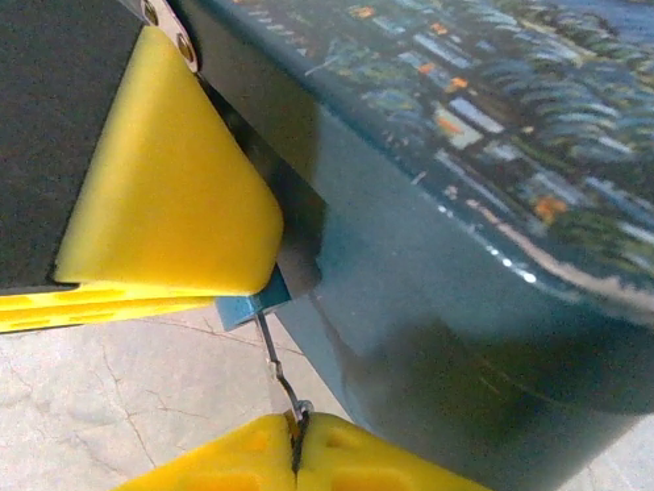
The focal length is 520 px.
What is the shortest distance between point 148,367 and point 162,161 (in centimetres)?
13.2

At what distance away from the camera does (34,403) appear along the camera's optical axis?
0.184 metres

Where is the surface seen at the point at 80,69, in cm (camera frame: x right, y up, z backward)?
(-2.9, 2.1, -5.8)

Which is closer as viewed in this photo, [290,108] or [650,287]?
[650,287]

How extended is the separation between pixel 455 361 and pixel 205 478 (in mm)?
38

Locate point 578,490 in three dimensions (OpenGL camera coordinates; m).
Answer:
(0.060, -0.059, -0.128)

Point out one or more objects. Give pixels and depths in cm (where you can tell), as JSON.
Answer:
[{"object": "key", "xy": [276, 367]}, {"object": "padlock", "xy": [250, 313], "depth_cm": 9.8}]

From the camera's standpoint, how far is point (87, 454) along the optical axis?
16.7cm

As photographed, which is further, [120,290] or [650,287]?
[120,290]

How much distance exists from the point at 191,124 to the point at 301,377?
0.355 feet

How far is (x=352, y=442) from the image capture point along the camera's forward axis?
7.8 cm

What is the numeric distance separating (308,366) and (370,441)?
8.4 cm

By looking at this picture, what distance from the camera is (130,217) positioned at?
0.198ft

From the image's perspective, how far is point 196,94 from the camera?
0.070 metres

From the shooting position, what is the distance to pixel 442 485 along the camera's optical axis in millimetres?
68

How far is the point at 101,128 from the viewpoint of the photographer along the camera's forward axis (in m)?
0.059

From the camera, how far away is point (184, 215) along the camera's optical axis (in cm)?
6.9

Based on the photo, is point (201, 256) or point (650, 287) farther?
point (201, 256)
